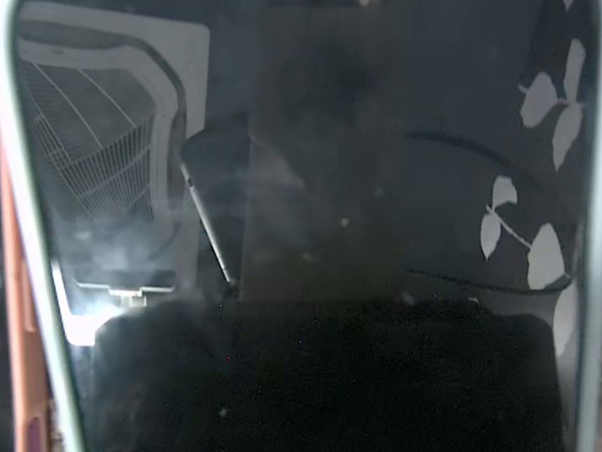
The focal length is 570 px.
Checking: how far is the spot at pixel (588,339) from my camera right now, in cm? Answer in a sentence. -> From the look of it, the spot at pixel (588,339) is 6.6 cm from the camera.
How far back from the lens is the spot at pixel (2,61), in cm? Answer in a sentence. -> From where the picture was taken, the spot at pixel (2,61) is about 6.8 cm away.
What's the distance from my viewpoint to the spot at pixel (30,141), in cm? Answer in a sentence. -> The camera sees the spot at pixel (30,141) at a depth of 6.8 cm.
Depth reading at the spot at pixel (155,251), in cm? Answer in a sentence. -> From the lens, the spot at pixel (155,251) is about 7.0 cm away.
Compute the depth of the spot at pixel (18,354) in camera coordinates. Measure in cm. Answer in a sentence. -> The distance from the camera to the spot at pixel (18,354) is 14.7 cm.
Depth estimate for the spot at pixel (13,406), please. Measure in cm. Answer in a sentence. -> From the look of it, the spot at pixel (13,406) is 14.9 cm from the camera.
